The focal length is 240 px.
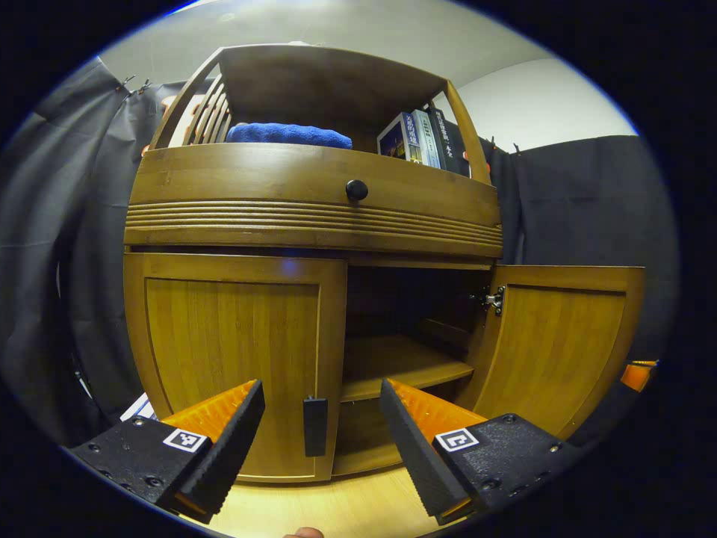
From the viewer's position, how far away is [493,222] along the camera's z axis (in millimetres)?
353

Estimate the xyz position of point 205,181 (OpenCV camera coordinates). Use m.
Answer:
(-0.166, -0.114, 0.211)

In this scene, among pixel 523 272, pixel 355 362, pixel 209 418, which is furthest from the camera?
pixel 355 362

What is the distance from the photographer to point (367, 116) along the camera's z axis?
62.7 centimetres

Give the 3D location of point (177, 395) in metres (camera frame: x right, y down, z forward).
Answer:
(-0.226, 0.189, 0.200)

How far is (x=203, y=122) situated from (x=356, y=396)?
2.241ft

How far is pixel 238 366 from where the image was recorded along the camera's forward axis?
234 mm

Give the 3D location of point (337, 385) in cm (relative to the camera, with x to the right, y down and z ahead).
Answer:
(-2.2, 17.4, 28.1)

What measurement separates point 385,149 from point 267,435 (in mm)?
754

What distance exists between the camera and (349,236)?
26.7cm

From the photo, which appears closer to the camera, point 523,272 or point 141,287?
point 141,287

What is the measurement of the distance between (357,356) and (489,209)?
1.318ft

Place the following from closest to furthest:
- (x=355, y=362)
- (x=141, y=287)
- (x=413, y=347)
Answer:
(x=141, y=287) → (x=355, y=362) → (x=413, y=347)

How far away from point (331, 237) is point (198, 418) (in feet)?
0.745

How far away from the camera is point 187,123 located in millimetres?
475

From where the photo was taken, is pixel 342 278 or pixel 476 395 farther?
pixel 476 395

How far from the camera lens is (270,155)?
0.781 ft

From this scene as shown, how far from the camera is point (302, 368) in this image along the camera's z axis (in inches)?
10.40

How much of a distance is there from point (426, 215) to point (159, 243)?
1.078 ft

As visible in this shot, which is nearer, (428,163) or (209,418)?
(209,418)

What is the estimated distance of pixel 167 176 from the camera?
192mm

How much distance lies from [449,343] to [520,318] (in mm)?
201

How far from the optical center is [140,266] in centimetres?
18.2
